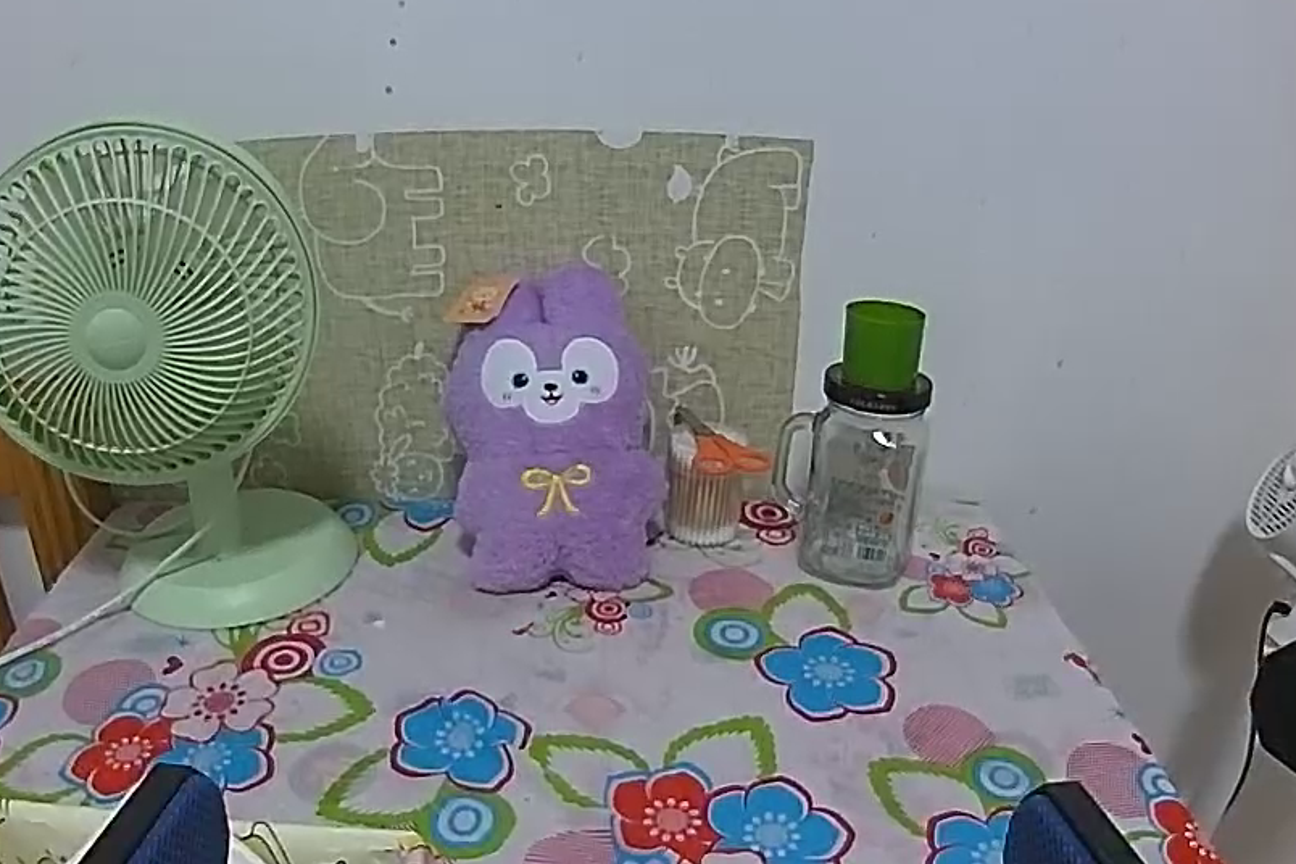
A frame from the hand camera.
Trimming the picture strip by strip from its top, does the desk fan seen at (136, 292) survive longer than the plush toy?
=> no
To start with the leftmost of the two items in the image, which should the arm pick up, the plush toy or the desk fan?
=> the desk fan
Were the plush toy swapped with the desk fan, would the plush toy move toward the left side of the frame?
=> yes
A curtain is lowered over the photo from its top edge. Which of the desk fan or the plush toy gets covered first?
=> the desk fan
